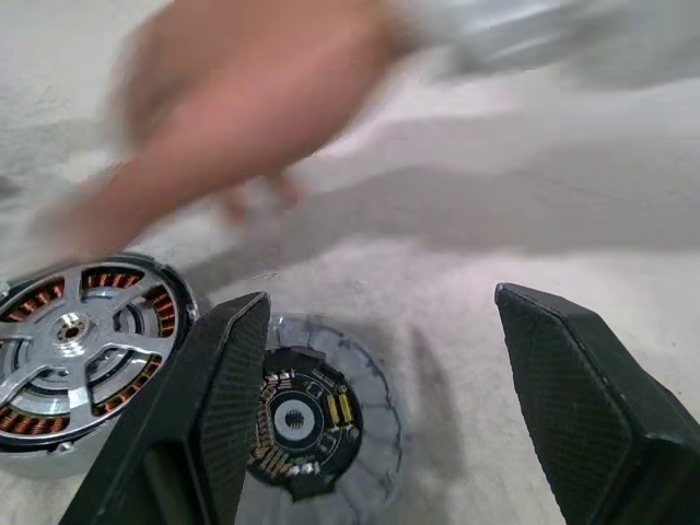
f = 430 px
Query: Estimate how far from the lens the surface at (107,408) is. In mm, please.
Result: ~137 mm.
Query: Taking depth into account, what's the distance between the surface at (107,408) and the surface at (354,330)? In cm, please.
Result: ~9.1 cm.
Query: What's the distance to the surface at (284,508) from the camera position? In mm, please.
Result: ~132 mm.
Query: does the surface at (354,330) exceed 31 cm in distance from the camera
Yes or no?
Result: No.
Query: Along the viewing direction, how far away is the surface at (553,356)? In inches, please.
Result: ~3.0 in.
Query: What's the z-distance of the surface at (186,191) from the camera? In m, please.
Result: ~0.111 m.
